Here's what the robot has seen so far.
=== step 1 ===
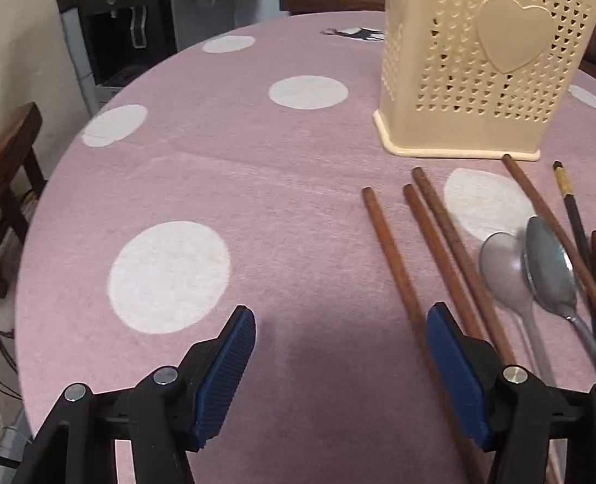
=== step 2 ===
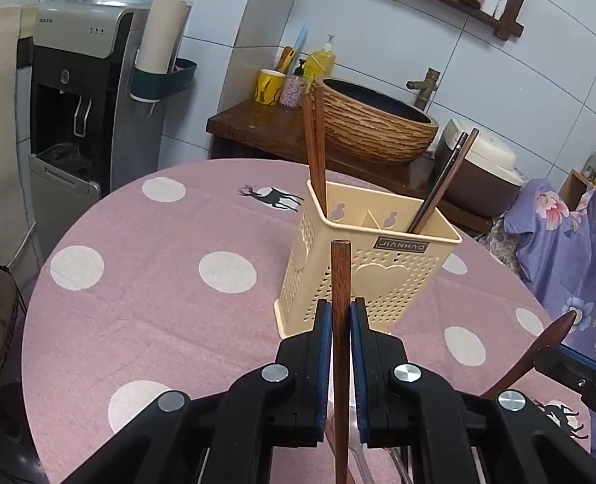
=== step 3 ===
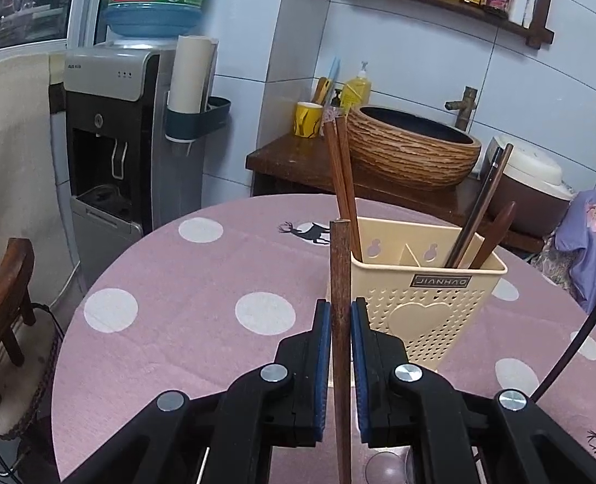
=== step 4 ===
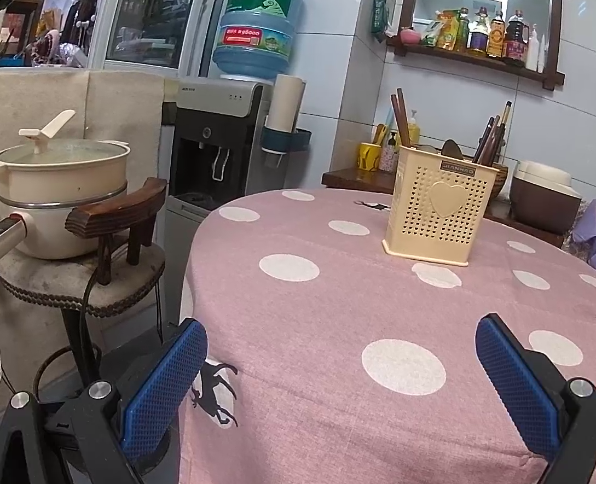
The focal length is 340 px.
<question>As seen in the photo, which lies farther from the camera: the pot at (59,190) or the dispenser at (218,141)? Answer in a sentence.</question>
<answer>Comparing the pot at (59,190) with the dispenser at (218,141), the object at greater depth is the dispenser.</answer>
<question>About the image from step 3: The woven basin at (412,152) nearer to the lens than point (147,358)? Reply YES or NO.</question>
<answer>NO</answer>
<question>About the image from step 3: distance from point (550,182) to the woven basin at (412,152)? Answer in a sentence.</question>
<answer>A straight line from point (550,182) to the woven basin at (412,152) would be 33.4 cm long.</answer>
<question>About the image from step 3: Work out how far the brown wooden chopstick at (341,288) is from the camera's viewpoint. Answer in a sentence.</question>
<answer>From where the picture was taken, the brown wooden chopstick at (341,288) is about 11.6 cm away.</answer>
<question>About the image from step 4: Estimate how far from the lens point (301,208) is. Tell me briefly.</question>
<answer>The distance between the lens and point (301,208) is 63.0 cm.</answer>
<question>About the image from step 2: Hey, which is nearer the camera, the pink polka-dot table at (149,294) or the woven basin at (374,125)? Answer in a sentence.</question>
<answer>For the pink polka-dot table at (149,294) versus the woven basin at (374,125), closer to the camera is the pink polka-dot table.</answer>
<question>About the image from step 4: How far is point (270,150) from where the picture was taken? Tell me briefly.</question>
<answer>Looking through the camera, point (270,150) is about 95.3 cm away.</answer>
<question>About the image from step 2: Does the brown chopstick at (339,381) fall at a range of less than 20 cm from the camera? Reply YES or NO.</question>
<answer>YES</answer>
